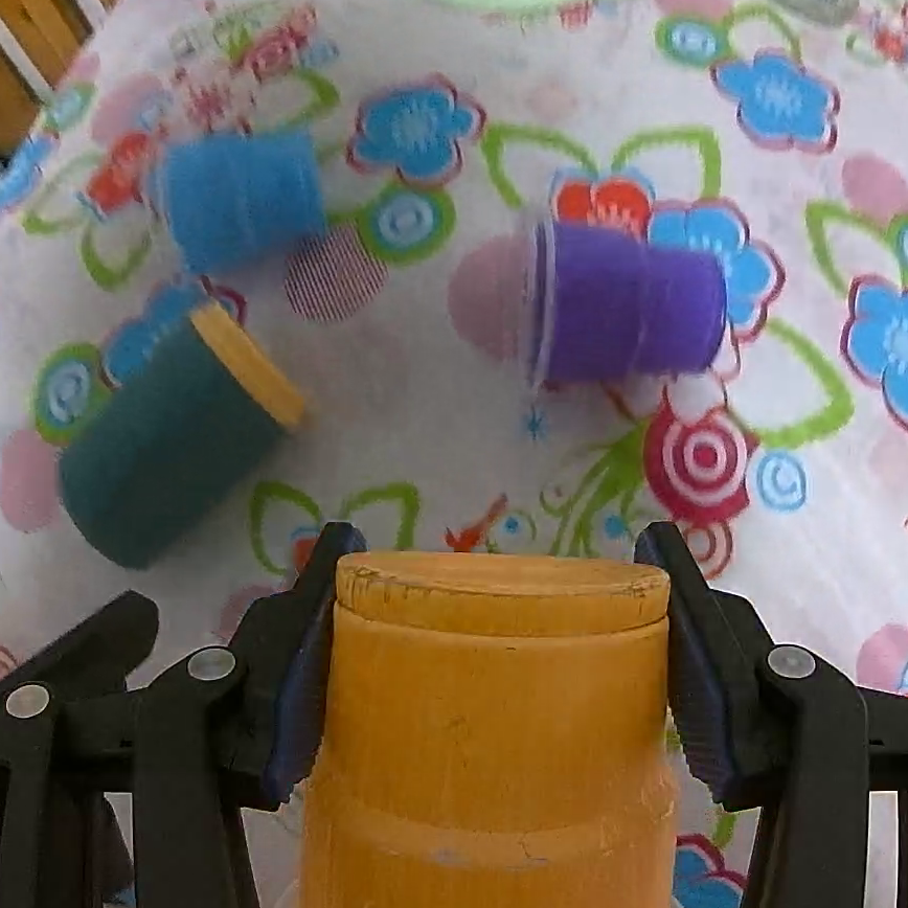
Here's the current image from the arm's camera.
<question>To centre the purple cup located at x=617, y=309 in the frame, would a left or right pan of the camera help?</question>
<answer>Right.</answer>
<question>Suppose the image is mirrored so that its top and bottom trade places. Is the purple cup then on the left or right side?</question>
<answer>Right.</answer>
